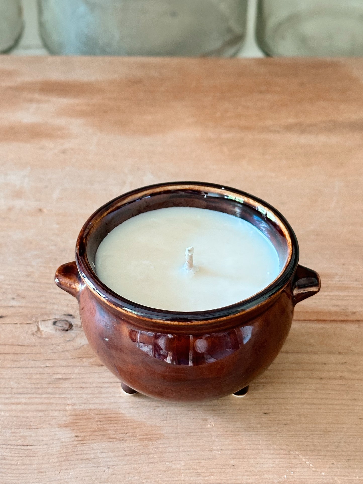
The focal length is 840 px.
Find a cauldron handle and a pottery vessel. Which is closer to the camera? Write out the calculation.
Cauldron handle: at (305, 283), depth ~ 39.3 cm
Pottery vessel: at (187, 335), depth ~ 35.4 cm
Compare the depths: 35.4 < 39.3
Closer to the camera: pottery vessel
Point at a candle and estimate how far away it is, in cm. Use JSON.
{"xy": [186, 259], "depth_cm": 38.4}
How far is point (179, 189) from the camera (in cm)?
42.7
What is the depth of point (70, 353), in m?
0.44
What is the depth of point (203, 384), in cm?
36.8
